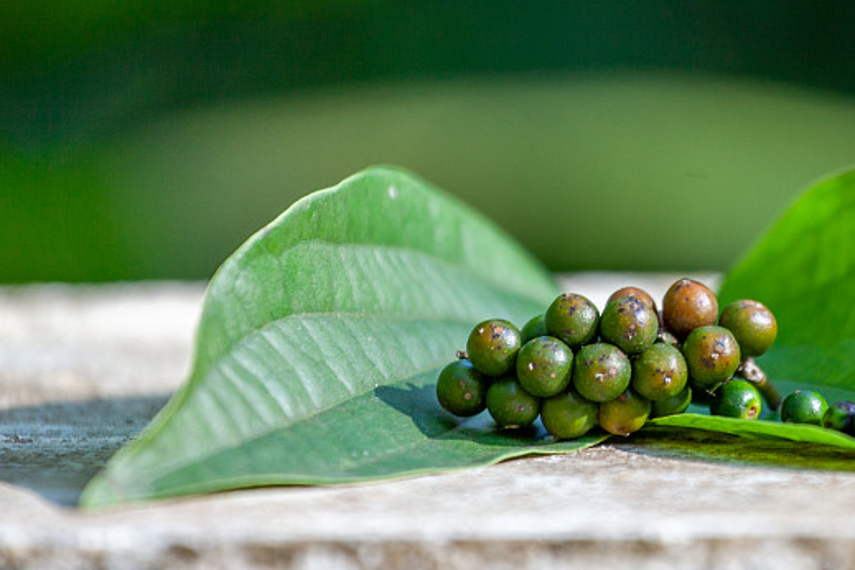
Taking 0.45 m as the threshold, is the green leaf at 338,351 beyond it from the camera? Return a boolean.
false
